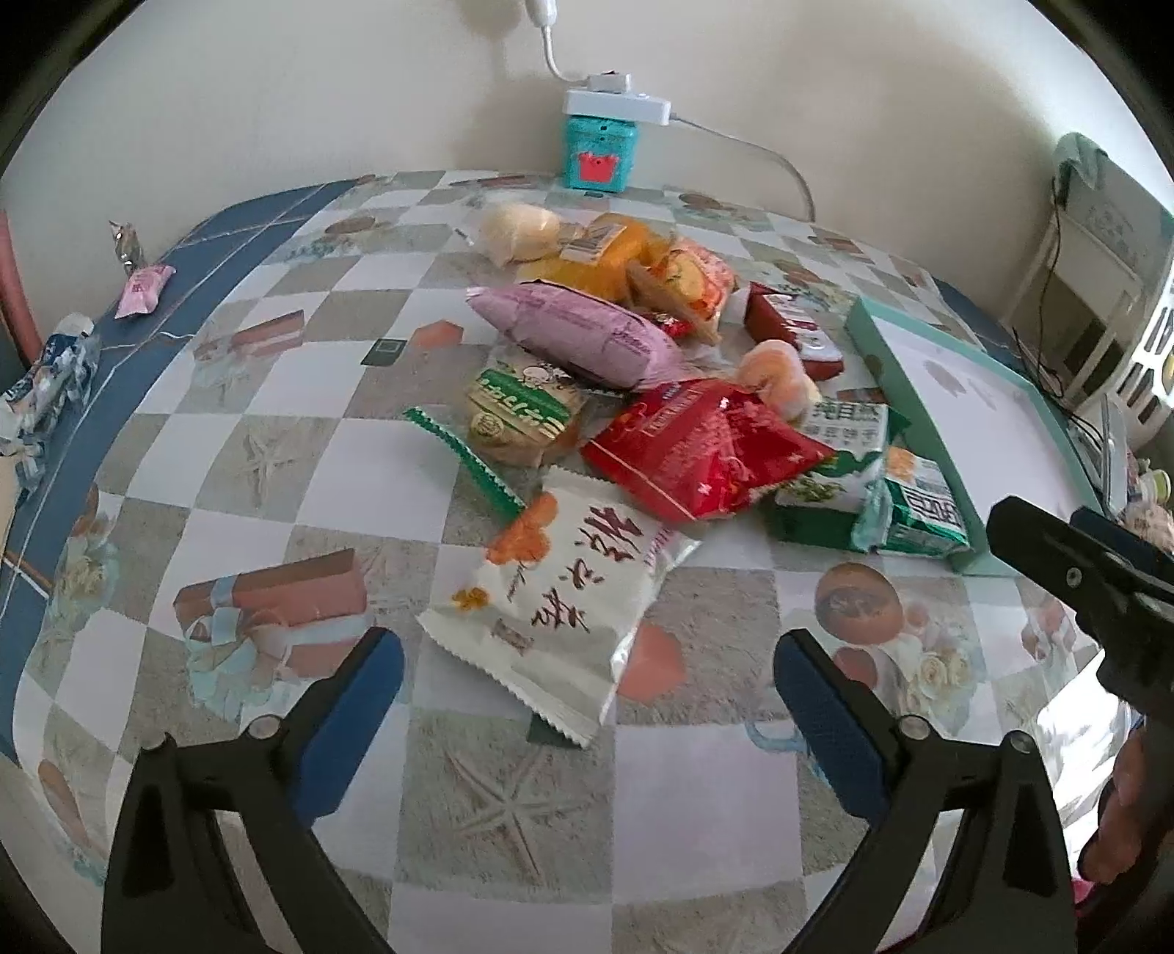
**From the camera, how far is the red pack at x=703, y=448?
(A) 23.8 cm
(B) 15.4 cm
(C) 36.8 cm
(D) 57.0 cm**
B

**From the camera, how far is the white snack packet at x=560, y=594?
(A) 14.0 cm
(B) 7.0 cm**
A

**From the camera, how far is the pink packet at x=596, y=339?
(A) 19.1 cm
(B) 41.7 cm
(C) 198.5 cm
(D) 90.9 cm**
A

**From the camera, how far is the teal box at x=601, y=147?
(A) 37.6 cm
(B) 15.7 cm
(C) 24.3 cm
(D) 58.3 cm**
A

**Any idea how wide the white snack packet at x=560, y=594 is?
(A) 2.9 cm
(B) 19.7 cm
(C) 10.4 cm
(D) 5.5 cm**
D

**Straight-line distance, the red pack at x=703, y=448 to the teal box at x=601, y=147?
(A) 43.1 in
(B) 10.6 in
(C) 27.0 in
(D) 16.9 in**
D

